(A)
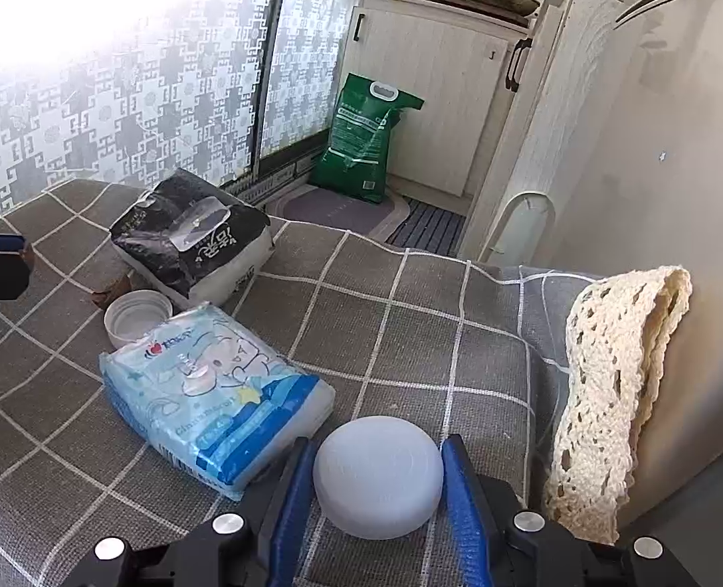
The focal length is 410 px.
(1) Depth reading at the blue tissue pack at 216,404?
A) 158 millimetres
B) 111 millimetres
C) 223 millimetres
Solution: B
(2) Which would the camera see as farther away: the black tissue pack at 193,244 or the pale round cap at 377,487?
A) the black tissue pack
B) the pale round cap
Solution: A
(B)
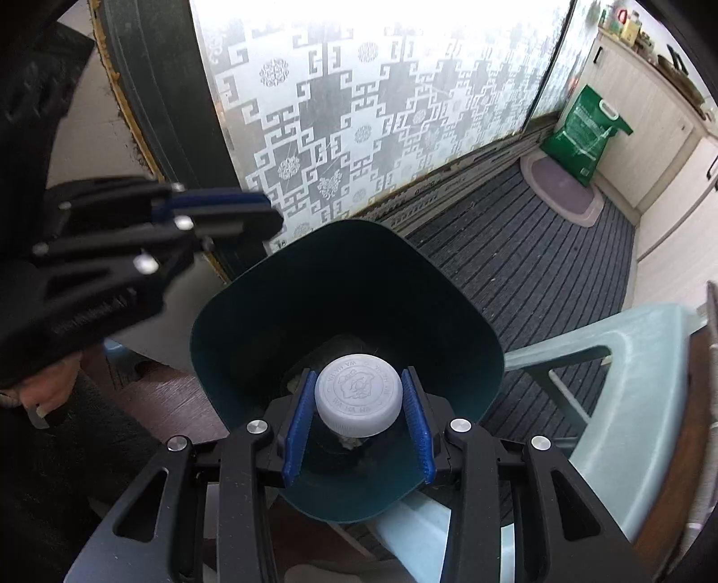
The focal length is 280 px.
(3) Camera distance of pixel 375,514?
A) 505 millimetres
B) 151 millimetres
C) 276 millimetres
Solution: B
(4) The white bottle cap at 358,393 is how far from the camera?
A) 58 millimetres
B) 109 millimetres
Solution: B
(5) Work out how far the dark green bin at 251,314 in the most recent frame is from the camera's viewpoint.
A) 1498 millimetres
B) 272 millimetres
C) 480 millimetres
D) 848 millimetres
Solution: B
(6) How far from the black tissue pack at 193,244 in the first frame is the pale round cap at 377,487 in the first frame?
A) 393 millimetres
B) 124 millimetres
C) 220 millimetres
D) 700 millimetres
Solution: B
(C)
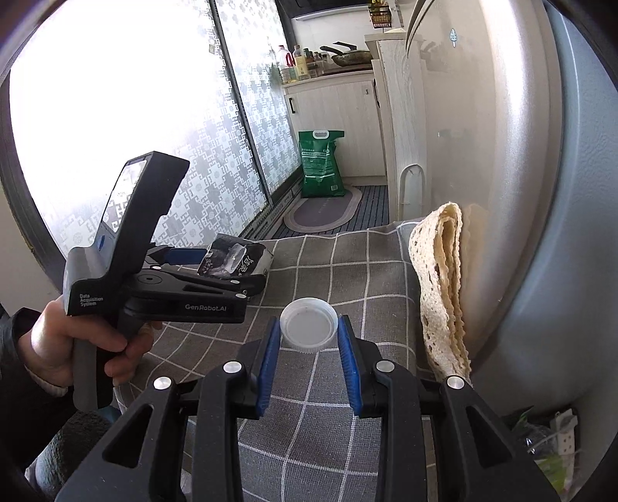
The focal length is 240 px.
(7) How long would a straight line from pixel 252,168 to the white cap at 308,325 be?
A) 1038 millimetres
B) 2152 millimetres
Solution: A
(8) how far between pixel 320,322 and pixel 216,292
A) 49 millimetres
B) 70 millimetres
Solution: B
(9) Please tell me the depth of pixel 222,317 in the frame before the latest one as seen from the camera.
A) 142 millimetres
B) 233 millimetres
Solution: B
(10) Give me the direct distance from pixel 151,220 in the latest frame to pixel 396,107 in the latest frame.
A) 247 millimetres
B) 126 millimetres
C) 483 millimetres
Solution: C
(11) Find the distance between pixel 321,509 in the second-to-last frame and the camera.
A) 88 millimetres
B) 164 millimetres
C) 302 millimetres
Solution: B
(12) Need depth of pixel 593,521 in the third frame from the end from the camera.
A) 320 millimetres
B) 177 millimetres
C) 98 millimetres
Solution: C
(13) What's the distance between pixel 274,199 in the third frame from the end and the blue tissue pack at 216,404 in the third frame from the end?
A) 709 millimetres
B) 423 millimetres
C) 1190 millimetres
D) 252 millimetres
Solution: C
